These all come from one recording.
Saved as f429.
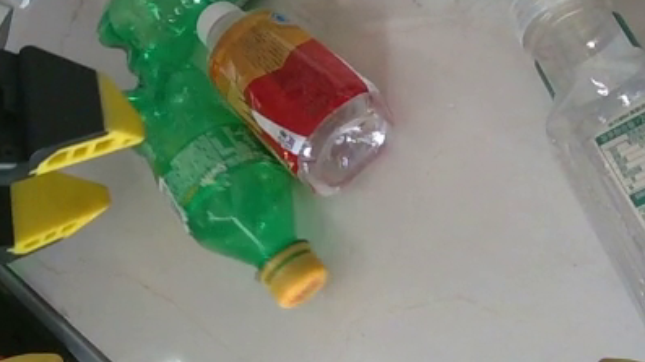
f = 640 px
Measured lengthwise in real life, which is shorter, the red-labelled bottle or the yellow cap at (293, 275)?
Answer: the yellow cap
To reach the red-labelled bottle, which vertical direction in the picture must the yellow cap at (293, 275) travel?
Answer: up
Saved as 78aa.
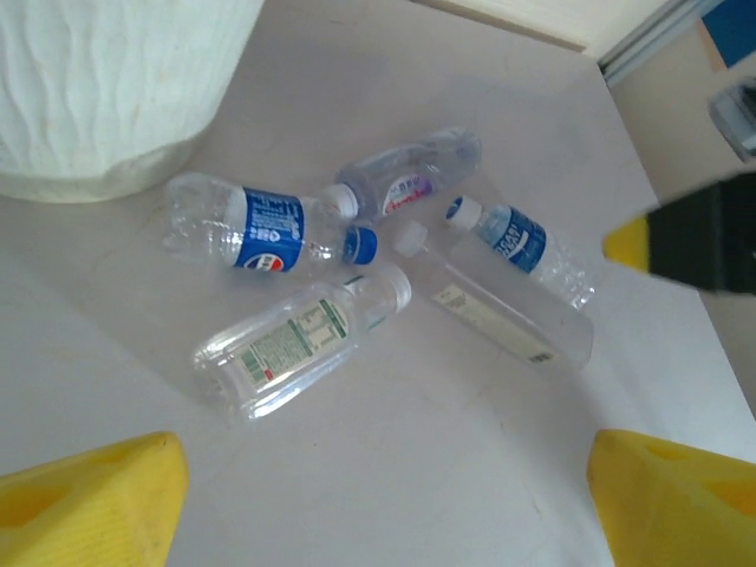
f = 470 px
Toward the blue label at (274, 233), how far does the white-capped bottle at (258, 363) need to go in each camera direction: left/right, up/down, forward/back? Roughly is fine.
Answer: right: 0 centimeters, up: 8 centimeters, forward: 4 centimeters
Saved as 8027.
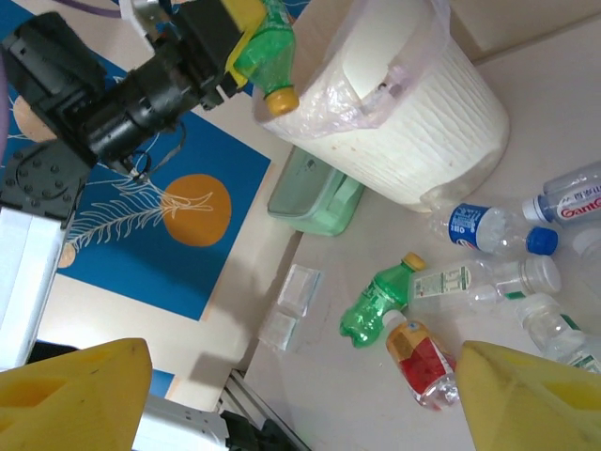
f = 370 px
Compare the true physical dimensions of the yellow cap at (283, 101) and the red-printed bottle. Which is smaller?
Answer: the yellow cap
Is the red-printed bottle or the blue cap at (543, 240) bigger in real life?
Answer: the red-printed bottle
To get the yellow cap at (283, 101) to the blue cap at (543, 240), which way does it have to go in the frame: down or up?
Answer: down
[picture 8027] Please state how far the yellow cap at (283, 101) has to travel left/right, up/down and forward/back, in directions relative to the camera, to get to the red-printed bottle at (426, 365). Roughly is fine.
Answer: right: 16 centimeters, down: 28 centimeters, forward: 6 centimeters
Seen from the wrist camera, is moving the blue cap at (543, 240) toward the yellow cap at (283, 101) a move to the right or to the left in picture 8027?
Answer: left
